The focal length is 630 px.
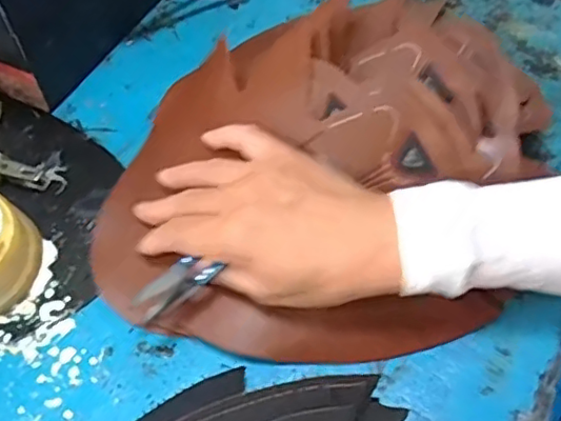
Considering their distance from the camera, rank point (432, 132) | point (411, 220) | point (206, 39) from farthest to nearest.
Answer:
point (206, 39) > point (432, 132) > point (411, 220)

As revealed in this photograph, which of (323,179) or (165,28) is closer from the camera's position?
(323,179)

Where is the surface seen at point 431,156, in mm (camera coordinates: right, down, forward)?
(87, -31, 359)

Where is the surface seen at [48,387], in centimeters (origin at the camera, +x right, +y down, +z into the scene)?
(-12.9, 9.8, 35.1)

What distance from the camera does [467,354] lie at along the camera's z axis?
0.356 m

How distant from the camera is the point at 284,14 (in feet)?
1.735

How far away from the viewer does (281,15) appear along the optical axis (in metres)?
0.529

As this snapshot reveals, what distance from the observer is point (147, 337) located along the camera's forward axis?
368 mm

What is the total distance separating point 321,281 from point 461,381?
10.1 centimetres

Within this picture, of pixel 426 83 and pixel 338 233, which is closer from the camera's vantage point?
pixel 338 233

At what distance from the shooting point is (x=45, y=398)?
348 millimetres

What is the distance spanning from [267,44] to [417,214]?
164mm

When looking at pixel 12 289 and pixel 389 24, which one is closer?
pixel 12 289

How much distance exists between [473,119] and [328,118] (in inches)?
3.36

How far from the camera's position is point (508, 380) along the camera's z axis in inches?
13.70

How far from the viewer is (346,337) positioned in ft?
1.176

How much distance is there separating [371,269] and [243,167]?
0.098 metres

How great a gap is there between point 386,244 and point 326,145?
8.1cm

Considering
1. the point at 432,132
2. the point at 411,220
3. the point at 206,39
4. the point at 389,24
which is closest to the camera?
the point at 411,220

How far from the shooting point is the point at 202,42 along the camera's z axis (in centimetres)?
50.7

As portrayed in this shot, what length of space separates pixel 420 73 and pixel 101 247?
223 millimetres

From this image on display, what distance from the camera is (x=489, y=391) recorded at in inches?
13.60

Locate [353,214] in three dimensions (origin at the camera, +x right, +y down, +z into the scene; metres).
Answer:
(0.038, 0.002, 0.325)
